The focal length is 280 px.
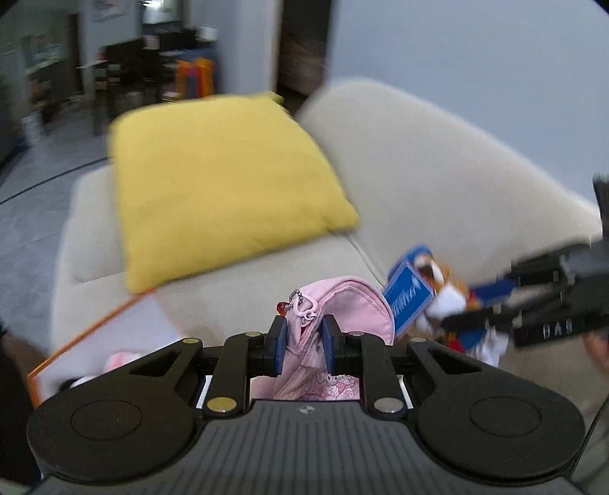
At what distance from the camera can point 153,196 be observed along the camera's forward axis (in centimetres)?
38.3

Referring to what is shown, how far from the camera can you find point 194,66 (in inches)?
63.23

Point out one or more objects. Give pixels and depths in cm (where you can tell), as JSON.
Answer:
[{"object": "soft pink pouch", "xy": [335, 305]}, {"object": "sofa", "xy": [438, 171], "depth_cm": 39.2}]

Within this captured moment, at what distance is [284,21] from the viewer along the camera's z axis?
7.992 ft

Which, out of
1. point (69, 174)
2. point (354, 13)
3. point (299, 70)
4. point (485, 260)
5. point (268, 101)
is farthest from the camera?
point (299, 70)

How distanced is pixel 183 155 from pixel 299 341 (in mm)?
399

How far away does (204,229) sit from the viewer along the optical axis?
39.8cm

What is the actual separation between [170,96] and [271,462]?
242.6 cm

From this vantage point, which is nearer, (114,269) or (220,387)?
(220,387)

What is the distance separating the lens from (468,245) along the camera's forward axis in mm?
355

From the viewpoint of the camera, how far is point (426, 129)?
40.8cm

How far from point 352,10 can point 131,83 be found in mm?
2196

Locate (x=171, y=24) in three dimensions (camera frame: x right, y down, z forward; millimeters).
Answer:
(-1901, -3186, 2698)

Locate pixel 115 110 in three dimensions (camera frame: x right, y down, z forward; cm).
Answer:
(-182.0, -132.6, 199.5)

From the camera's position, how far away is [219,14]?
5.031ft

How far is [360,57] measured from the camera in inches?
27.76

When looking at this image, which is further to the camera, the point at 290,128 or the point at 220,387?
the point at 290,128

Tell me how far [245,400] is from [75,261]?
22.24 inches
